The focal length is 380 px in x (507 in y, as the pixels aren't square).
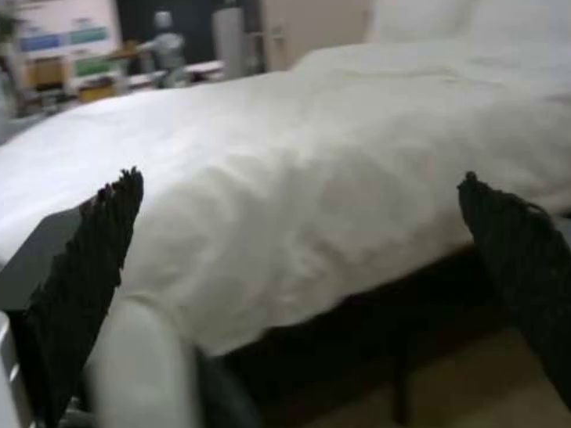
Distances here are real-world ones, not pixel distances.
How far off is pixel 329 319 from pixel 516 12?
1.019 m

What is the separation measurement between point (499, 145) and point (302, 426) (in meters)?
0.631

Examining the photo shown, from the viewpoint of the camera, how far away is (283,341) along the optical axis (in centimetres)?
69.9

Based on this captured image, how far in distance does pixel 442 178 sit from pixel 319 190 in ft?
0.772

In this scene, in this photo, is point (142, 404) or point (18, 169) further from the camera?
point (18, 169)

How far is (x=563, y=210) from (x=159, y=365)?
0.817 metres

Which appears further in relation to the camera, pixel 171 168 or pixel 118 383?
pixel 171 168

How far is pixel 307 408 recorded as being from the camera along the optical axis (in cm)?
95.7

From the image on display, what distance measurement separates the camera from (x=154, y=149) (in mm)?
717

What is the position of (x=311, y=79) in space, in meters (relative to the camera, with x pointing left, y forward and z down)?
(-0.090, 1.301, -0.351)

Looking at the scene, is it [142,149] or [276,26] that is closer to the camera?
[142,149]

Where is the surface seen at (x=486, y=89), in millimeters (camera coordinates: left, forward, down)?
(-424, 805, -198)

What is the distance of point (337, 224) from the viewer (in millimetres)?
627

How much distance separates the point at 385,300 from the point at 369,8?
6.461ft

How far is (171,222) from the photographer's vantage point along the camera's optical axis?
21.65 inches

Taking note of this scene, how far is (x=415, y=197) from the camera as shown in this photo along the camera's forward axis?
66.6 cm

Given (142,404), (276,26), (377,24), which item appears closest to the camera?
(142,404)

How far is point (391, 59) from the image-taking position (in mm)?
1279

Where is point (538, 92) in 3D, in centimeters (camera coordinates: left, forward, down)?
(-50.3, 76.4, -18.2)

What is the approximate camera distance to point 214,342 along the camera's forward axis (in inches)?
23.95

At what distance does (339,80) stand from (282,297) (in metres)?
0.738

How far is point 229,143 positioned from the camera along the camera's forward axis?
67.6 cm

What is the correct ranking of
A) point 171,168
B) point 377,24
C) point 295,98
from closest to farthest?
point 171,168 < point 295,98 < point 377,24
